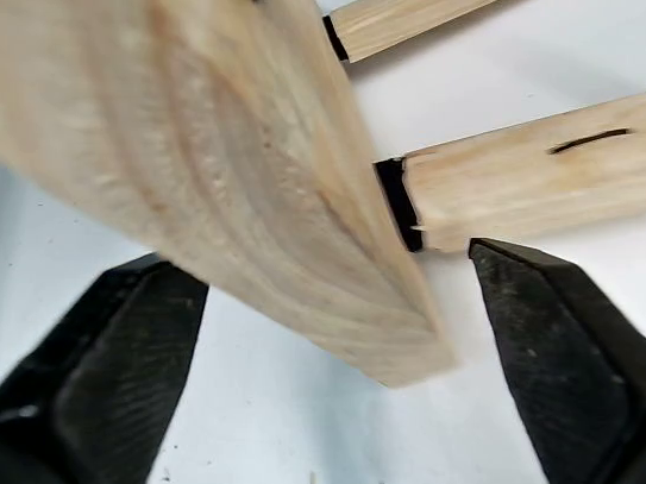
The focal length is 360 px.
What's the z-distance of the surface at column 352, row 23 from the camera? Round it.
20 cm

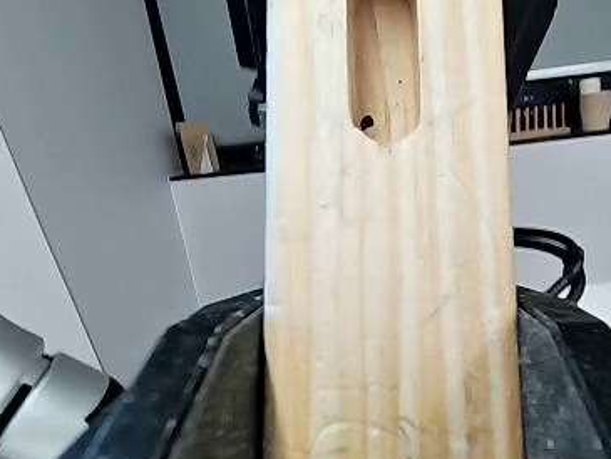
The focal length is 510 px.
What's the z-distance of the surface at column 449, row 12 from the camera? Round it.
9 cm

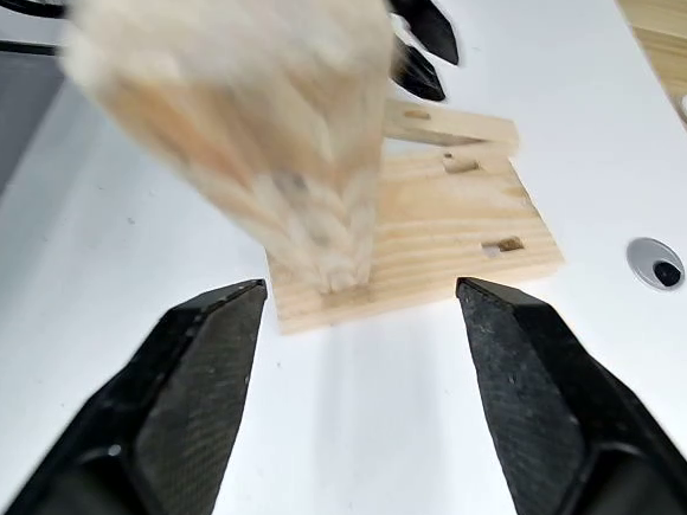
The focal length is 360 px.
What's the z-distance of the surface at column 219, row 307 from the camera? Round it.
7 cm

